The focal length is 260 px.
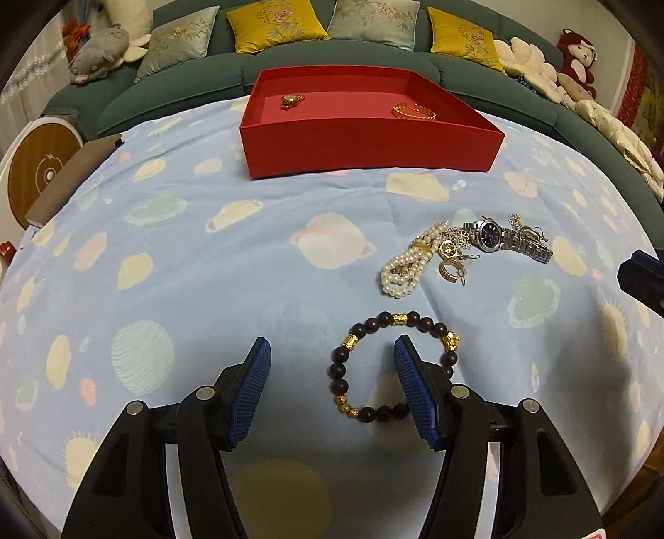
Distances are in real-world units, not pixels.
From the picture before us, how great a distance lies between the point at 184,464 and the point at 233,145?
10.68 inches

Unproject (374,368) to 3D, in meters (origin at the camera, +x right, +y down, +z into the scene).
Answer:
(0.020, 0.044, 0.121)

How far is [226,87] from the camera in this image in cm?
63.1

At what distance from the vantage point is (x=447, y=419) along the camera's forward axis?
0.066 m

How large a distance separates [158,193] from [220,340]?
167 millimetres

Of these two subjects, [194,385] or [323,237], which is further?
[323,237]

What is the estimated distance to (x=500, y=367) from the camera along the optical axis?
0.388 feet

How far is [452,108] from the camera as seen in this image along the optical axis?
0.789 ft

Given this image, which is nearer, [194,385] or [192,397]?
[192,397]

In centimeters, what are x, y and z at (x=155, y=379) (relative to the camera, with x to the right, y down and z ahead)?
(-9.8, 5.5, 10.9)

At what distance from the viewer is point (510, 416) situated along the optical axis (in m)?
0.065

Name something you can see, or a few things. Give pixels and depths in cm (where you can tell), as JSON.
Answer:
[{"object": "dark beaded bracelet", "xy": [364, 331]}, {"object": "table", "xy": [187, 248], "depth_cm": 15.6}, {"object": "gold watch", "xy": [290, 100], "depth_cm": 27.3}, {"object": "red tray", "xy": [369, 145], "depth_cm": 18.4}, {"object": "gold bangle", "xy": [413, 112]}]

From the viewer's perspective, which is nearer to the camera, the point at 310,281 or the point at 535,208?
the point at 310,281

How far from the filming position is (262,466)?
0.092 m

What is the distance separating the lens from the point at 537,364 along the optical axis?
0.117 metres

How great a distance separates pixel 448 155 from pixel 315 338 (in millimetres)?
195

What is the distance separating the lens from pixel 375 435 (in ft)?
0.336

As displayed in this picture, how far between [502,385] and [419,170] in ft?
0.602
